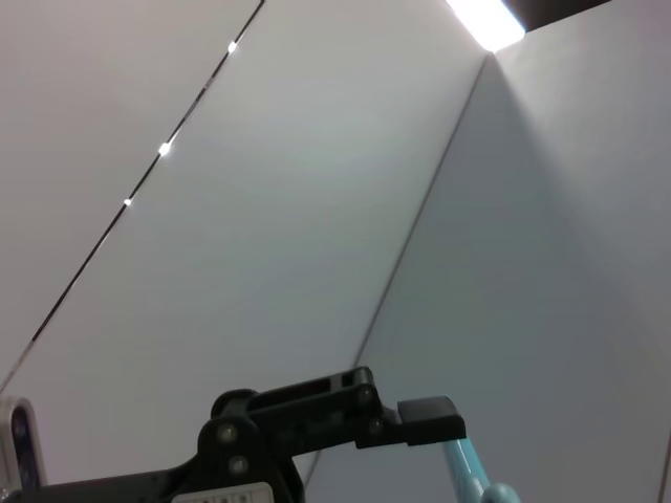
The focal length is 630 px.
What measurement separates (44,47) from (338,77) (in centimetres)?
38.1

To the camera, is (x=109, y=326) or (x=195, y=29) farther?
(x=195, y=29)

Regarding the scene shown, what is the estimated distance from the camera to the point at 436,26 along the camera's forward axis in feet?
3.37

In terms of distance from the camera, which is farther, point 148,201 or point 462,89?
point 462,89

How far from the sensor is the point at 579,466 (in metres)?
0.54

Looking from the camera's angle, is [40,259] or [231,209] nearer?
[40,259]

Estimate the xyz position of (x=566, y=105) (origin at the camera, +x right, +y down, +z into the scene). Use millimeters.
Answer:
(289, -191, 826)

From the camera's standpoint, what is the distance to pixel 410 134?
3.167ft

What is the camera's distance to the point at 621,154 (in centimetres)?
70.3

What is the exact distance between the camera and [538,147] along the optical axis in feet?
2.69

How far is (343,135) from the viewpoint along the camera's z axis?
2.931ft

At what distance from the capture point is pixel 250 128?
81.1cm

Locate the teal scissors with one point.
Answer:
(468, 467)

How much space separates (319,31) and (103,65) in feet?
1.01

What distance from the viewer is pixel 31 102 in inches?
26.07

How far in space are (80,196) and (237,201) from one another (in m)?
0.18

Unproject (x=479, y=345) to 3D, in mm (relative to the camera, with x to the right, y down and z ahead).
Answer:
(151, 102, 701)

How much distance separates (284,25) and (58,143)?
1.133 ft
